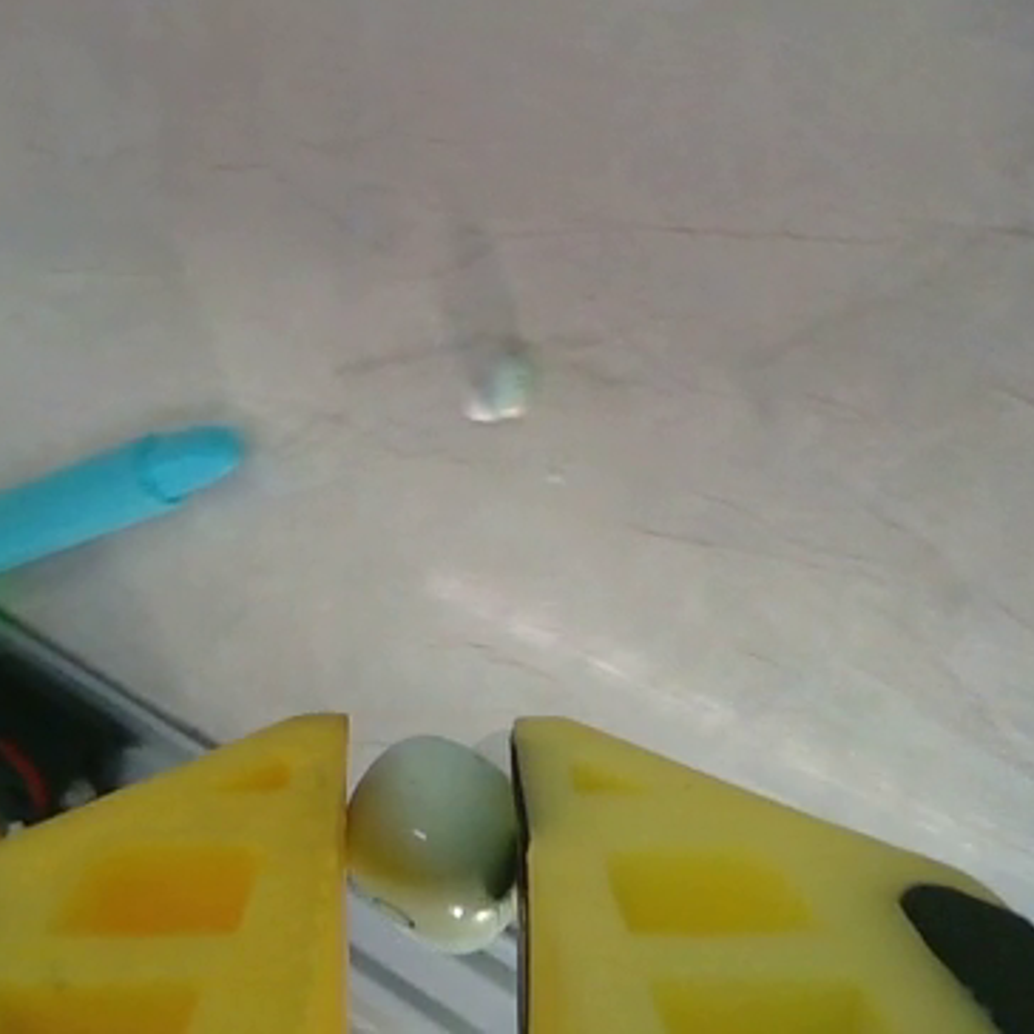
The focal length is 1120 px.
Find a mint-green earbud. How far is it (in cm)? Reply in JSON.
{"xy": [433, 836], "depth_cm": 9.0}
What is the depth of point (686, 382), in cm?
36.0
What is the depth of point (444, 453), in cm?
40.4
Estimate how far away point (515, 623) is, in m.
0.39
